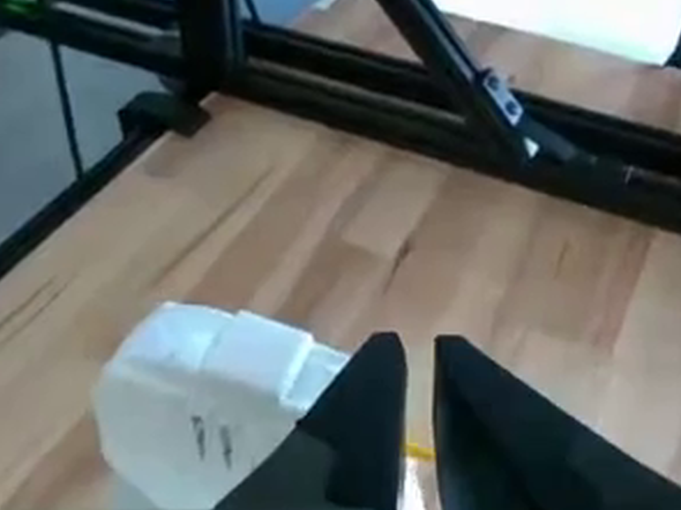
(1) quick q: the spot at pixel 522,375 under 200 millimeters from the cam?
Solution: no
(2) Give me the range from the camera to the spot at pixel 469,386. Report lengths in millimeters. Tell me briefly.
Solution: Maybe 85 millimeters.
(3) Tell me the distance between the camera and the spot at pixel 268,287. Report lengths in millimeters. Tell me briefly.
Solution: Roughly 405 millimeters.
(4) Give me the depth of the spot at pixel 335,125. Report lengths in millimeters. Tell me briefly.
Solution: Close to 501 millimeters.
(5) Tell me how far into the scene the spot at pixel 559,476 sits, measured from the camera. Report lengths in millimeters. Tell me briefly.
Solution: The depth is 65 millimeters.
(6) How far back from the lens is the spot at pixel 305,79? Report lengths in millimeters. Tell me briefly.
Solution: Its depth is about 521 millimeters.
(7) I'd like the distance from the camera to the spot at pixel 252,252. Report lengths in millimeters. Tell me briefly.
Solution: About 423 millimeters from the camera.
